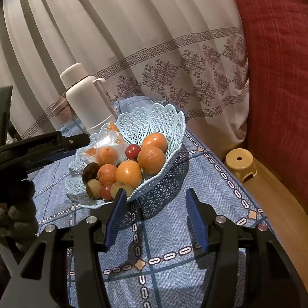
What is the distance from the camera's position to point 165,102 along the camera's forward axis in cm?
60.1

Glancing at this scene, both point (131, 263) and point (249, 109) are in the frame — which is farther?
point (249, 109)

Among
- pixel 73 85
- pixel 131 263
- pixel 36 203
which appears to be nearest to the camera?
pixel 131 263

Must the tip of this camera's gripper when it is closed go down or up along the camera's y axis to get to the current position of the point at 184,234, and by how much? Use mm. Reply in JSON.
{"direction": "down", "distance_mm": 46}

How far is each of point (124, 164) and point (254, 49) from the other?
37.58 inches

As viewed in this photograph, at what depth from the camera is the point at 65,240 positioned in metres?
0.060

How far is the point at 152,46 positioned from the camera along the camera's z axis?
54.6 cm

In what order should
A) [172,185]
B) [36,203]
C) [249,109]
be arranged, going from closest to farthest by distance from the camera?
[172,185] < [36,203] < [249,109]

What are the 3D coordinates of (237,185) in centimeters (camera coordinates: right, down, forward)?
(10.1, 3.8, 15.4)

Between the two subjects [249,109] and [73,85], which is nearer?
[73,85]

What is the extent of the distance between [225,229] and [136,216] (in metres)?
0.130

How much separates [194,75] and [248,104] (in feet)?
1.442

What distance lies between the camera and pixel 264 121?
708mm

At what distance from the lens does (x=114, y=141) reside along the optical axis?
25.1 cm

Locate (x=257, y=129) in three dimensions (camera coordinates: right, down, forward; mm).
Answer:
(697, -169, 793)

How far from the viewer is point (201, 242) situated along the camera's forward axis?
0.069 m

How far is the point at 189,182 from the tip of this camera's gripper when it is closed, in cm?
7.0

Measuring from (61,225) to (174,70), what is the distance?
0.750 metres

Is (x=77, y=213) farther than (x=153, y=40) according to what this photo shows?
No

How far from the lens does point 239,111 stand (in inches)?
30.58

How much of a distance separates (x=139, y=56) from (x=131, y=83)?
15.2 centimetres

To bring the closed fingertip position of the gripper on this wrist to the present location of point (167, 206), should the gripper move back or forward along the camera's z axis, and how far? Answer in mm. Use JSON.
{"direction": "forward", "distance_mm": 39}

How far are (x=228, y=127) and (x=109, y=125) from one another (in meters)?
0.792

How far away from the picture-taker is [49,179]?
36.3cm

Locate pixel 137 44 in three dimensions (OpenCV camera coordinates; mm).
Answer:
(-68, -453, 480)

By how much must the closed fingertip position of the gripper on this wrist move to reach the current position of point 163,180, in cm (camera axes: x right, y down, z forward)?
(1.2, 0.0, 7.3)

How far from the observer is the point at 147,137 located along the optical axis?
0.232 metres
